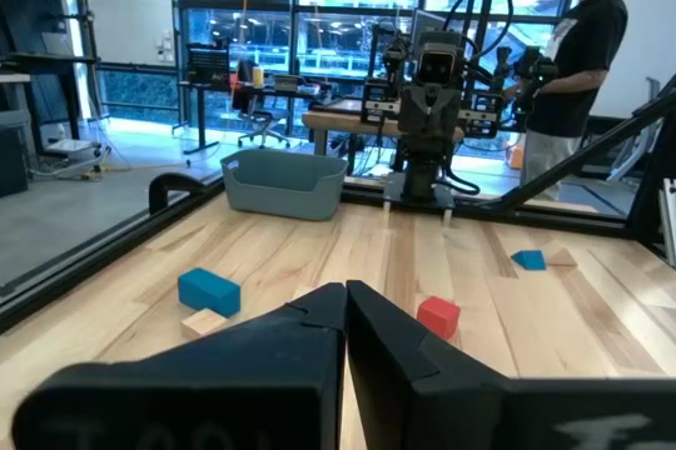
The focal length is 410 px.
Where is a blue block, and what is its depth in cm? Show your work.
Position in the image: (207, 291)
Endpoints: (178, 280), (239, 305)
Apparent size = √((239 - 178)² + (305 - 280)²) = 66 px
Actual size ≈ 6.9 cm
Distance = focal length · actual size / apparent size = 410 · 6.9 / 66 = 42.9 cm
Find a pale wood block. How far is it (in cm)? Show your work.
Position in the image: (204, 323)
Endpoints: (181, 332), (220, 315)
Apparent size = √((220 - 181)² + (332 - 315)²) = 43 px
Actual size ≈ 3.7 cm
Distance = focal length · actual size / apparent size = 410 · 3.7 / 43 = 35.3 cm
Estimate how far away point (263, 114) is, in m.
4.439
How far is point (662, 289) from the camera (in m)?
0.514
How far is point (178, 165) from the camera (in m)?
4.009
